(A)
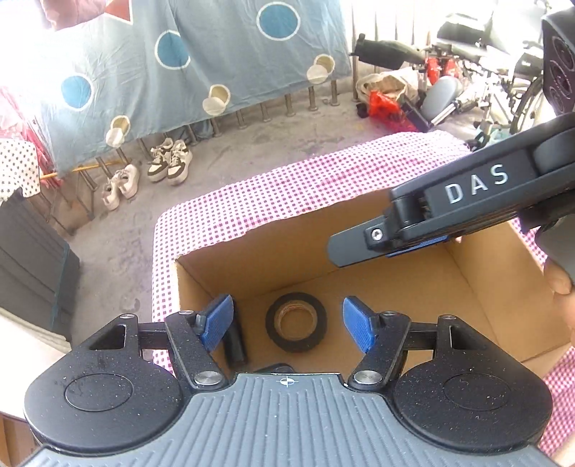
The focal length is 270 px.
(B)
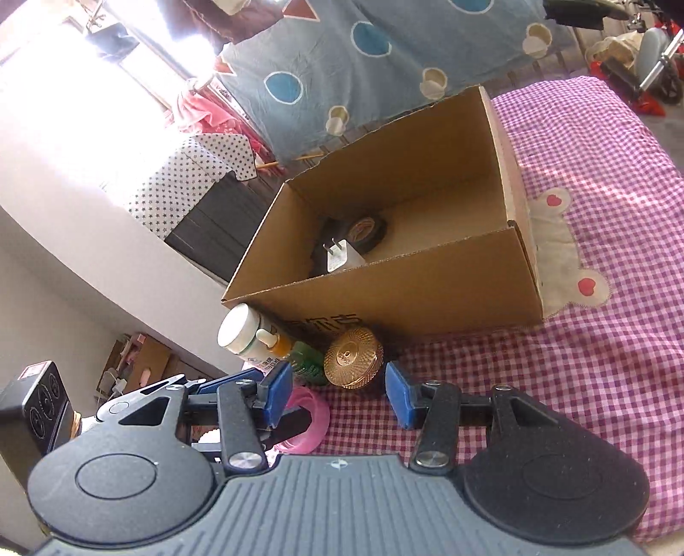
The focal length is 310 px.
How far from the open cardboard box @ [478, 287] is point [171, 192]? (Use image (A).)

It comes to 121.1cm.

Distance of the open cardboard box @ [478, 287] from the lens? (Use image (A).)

About 23.5cm.

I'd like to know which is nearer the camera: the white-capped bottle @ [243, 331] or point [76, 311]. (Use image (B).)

The white-capped bottle @ [243, 331] is closer to the camera.

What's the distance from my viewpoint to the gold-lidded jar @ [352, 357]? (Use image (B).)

It's roughly 25.7cm from the lens.

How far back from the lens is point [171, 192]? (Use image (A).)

115.3cm, roughly.

